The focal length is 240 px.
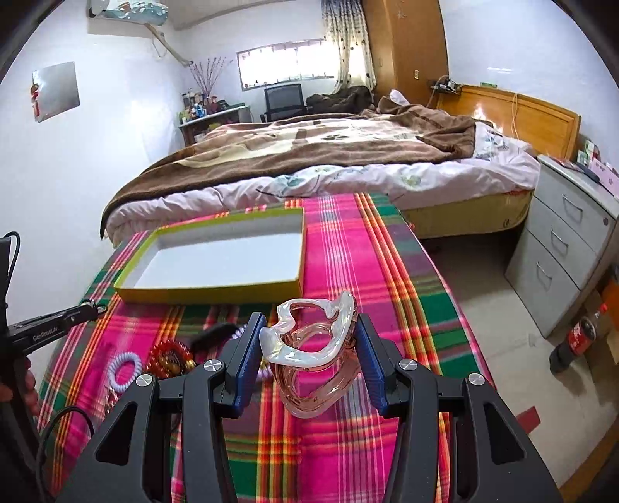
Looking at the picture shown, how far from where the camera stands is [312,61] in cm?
204.9

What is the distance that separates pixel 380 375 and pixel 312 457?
0.124 metres

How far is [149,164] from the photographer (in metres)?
1.642

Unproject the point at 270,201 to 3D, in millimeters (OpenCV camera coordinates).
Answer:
(-107, -169, 668)

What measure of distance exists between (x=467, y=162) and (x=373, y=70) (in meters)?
2.117

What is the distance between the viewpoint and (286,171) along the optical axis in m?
0.726

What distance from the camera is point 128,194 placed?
69.4 centimetres

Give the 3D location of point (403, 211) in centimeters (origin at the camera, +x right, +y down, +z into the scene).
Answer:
(29.5, -14.9, 68.6)

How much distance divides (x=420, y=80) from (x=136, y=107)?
2477mm

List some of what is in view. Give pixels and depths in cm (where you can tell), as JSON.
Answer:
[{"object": "pink glass heart-shaped dish", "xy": [310, 350]}, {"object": "box", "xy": [200, 288], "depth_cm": 23.9}, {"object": "white coil tie", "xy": [124, 371]}, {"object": "cola bottle", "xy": [576, 336]}, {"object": "bed", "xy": [310, 154]}]

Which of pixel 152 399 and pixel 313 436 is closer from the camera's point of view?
pixel 152 399

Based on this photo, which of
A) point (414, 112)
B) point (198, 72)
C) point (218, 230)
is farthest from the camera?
point (198, 72)

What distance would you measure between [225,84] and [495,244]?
304.0cm

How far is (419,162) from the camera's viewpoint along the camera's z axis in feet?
2.363

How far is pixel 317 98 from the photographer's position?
80.78 inches

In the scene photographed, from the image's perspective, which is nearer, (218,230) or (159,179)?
(218,230)

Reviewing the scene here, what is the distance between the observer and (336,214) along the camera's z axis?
0.381 m

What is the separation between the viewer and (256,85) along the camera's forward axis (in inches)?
87.02
